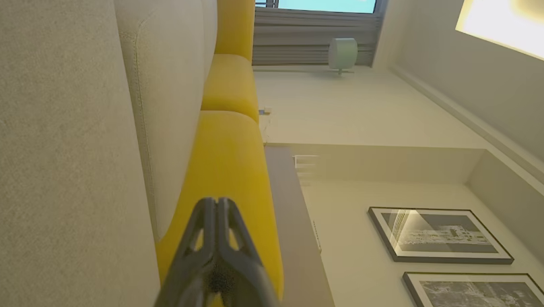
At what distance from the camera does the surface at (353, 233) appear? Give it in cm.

187 cm.

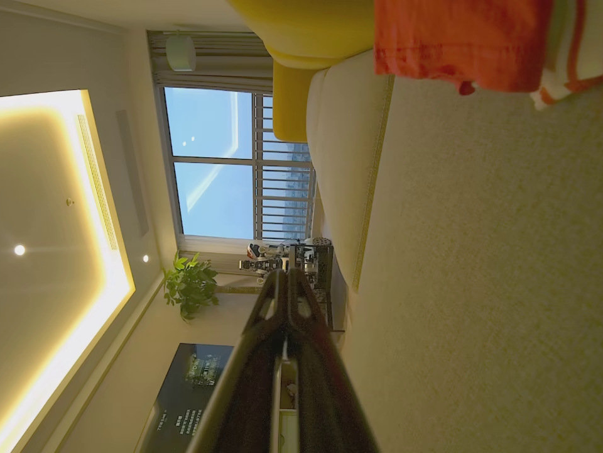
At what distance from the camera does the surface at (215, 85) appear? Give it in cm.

359 cm.

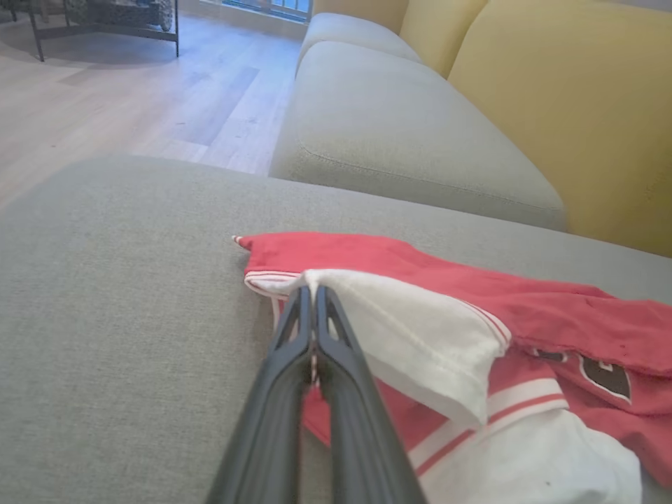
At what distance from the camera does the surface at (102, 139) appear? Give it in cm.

107 cm.

